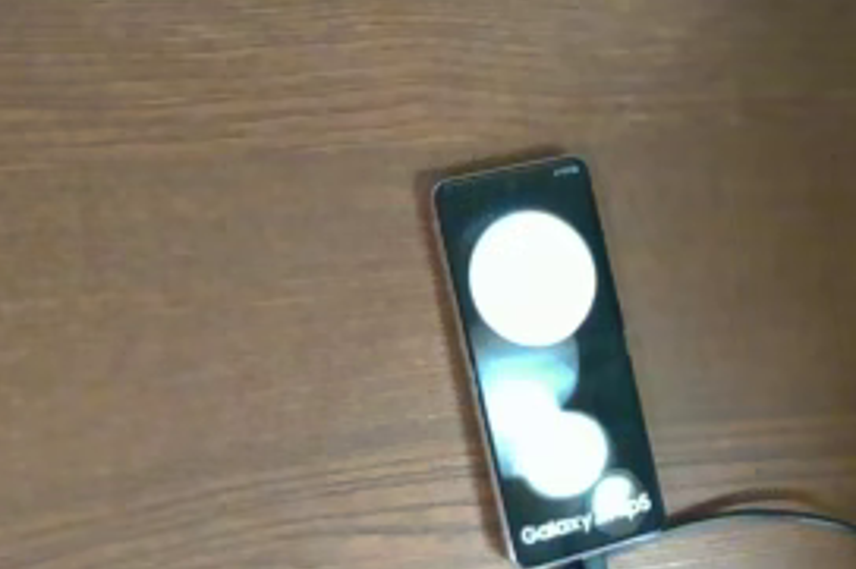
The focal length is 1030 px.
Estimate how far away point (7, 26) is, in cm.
39.8
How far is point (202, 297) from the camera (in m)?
0.41
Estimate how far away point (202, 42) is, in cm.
41.4
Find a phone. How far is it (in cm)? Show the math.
Position in the image: (520, 212)
Edges: (505, 168), (591, 555)
Span in pixels = √((591 - 505)² + (555 - 168)²) = 396 px
Real span ≈ 16.6 cm
Distance = focal length × real span / span in pixels = 1030 × 16.6 / 396 = 43.2 cm
